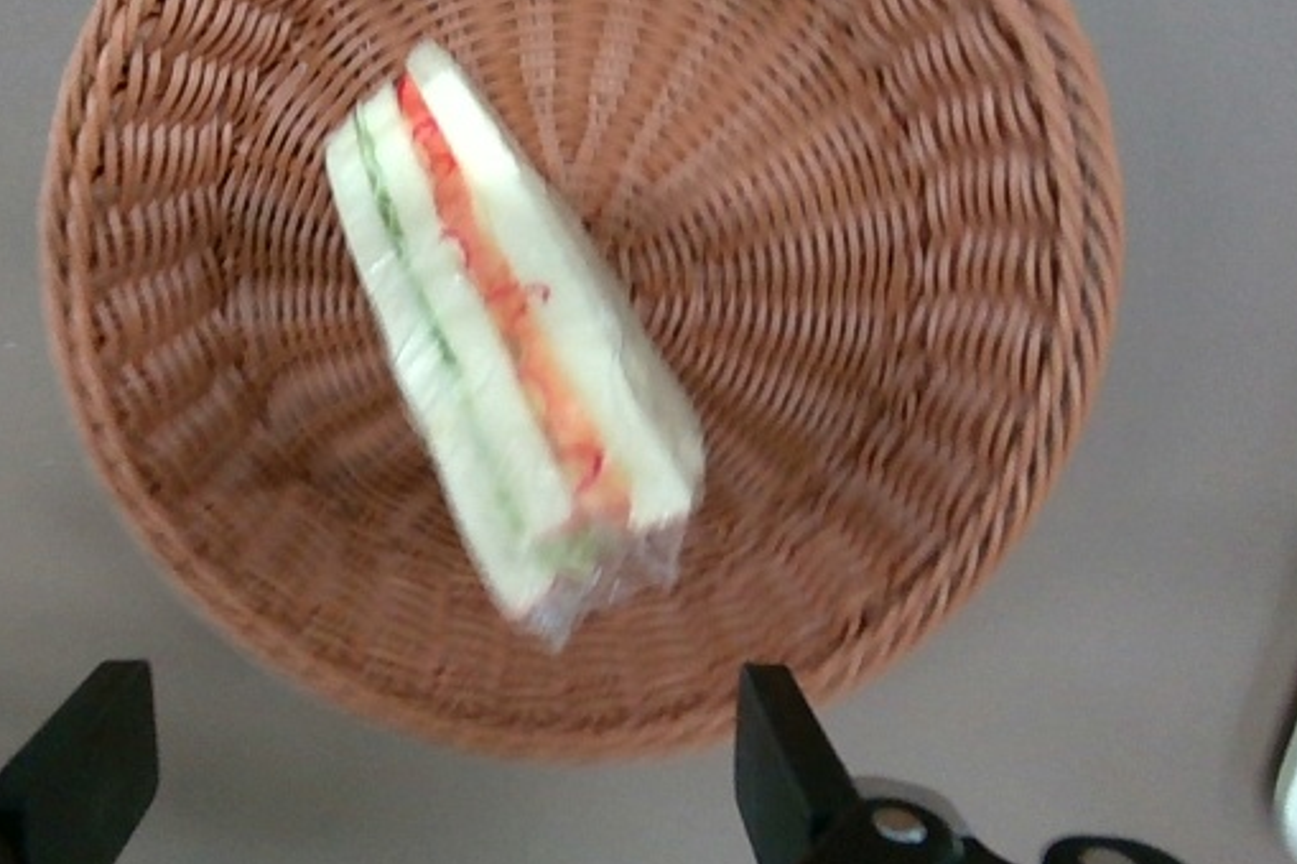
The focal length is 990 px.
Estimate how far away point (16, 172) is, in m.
0.319
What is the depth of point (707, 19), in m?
0.286
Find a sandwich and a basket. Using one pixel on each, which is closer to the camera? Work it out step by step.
Sandwich: pixel (505, 350), depth ≈ 22.9 cm
Basket: pixel (212, 44), depth ≈ 27.3 cm
Compare the depths: 22.9 < 27.3
Closer: sandwich
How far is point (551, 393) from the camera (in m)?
0.221
